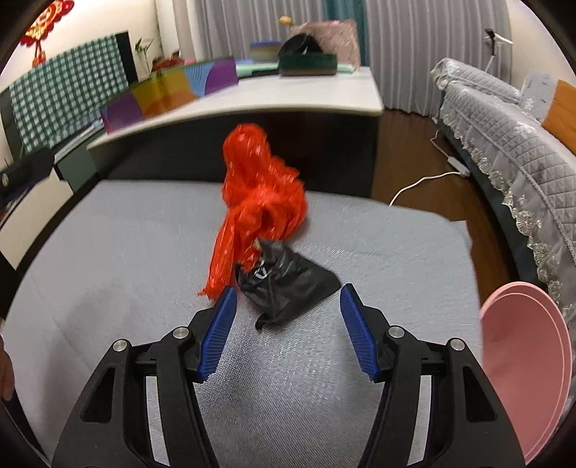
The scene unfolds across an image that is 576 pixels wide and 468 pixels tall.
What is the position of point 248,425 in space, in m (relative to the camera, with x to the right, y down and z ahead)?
(-0.025, 0.119, 0.100)

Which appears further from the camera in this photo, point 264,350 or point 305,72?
point 305,72

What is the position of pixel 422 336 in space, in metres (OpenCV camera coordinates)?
(0.098, 0.072, 0.127)

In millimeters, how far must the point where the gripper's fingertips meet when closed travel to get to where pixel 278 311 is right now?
13

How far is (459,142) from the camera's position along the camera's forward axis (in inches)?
32.61

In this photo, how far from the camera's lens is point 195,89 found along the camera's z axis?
0.993 feet

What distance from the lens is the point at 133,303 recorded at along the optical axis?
16.7 centimetres

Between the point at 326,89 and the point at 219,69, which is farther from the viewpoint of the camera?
the point at 219,69

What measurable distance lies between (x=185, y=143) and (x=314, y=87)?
0.197m

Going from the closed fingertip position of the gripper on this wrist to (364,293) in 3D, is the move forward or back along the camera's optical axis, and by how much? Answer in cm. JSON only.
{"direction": "forward", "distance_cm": 2.9}

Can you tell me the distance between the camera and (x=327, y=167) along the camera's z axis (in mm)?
222

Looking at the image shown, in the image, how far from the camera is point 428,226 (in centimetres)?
19.7

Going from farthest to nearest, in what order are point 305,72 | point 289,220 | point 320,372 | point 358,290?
point 305,72
point 289,220
point 358,290
point 320,372

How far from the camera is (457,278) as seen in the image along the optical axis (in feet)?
0.500

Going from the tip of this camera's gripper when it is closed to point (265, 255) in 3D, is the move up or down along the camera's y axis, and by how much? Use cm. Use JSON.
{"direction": "up", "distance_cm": 2.3}

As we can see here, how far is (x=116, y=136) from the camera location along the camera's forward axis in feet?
0.919

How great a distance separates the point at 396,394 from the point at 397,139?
54.11 inches

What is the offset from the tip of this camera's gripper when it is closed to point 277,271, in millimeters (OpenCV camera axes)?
(-8, -13, 17)

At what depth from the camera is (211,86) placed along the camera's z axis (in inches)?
13.24

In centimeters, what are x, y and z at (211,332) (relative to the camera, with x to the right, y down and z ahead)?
(-3.1, 3.8, 7.9)

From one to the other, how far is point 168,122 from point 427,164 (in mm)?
1090

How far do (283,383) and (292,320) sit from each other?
4.7 cm

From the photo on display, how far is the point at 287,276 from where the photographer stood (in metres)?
0.145

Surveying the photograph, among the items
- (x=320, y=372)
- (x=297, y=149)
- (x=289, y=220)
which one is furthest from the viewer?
(x=297, y=149)

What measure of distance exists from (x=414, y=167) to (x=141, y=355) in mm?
1099

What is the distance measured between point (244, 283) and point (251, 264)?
1.6 cm

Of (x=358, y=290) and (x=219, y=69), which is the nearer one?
(x=358, y=290)
